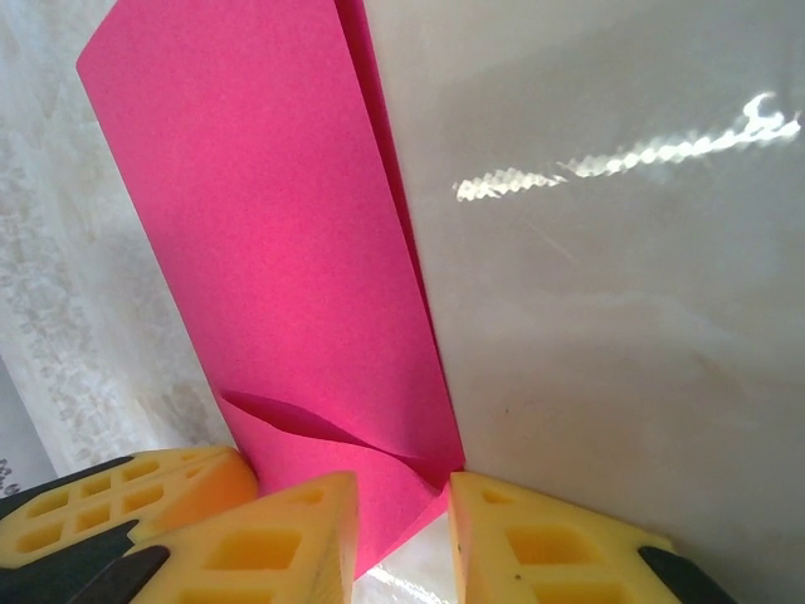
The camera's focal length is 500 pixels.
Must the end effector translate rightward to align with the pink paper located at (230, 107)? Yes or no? no
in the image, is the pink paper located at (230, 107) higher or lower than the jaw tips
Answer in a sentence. In the image, the pink paper located at (230, 107) appears higher than the jaw tips.
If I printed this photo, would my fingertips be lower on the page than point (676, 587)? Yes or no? No.
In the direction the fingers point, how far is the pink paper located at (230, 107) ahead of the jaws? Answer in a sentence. Along the tool axis, the pink paper located at (230, 107) sits beyond the tool tip by 3.6 centimetres.
